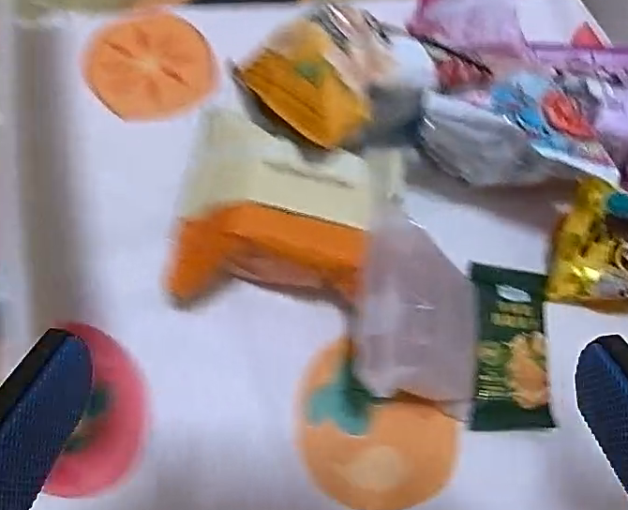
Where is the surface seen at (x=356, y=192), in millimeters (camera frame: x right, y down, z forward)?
(21, -30, 280)

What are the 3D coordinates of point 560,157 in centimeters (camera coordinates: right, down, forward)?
(13.3, -5.0, 28.9)

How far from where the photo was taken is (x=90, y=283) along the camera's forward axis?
28.2 centimetres

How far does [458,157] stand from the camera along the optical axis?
317 mm

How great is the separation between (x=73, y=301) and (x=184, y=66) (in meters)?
0.17

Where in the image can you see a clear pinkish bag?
(408, 313)

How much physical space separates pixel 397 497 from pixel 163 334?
144mm

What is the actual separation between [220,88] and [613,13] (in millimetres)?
853

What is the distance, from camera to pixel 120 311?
0.921 feet

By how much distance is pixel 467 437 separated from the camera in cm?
29.5

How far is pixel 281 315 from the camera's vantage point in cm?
30.2

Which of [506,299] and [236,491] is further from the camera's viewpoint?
[506,299]

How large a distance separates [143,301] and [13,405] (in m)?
0.21

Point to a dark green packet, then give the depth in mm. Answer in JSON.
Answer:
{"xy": [511, 360], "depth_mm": 318}

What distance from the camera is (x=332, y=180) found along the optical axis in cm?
27.9

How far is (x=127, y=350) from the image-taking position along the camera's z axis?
27.4 centimetres

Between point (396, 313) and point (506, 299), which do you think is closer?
point (396, 313)

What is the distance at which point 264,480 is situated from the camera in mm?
265
